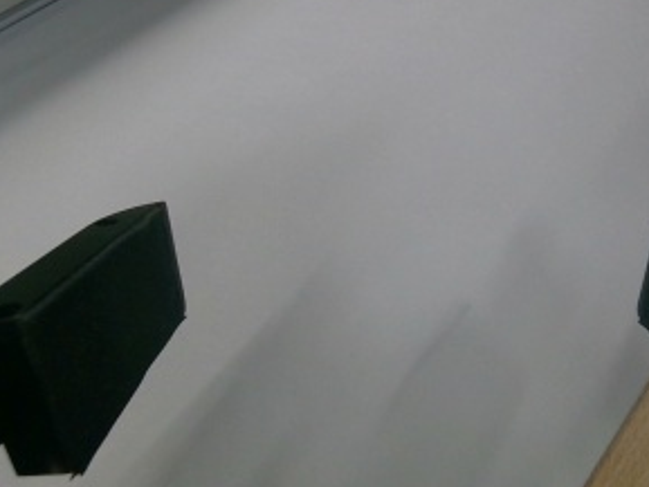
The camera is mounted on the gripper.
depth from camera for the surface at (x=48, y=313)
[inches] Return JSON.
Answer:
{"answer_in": 2.5}
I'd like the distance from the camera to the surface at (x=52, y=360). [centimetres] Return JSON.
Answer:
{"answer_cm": 6.5}
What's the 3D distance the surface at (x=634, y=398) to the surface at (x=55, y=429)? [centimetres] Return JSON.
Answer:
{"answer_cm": 11.4}
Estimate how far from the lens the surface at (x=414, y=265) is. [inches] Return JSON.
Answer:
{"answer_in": 5.0}
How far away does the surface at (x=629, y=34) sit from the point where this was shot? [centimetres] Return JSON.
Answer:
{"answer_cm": 16.1}
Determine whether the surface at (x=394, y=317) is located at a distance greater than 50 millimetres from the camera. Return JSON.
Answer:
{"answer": true}
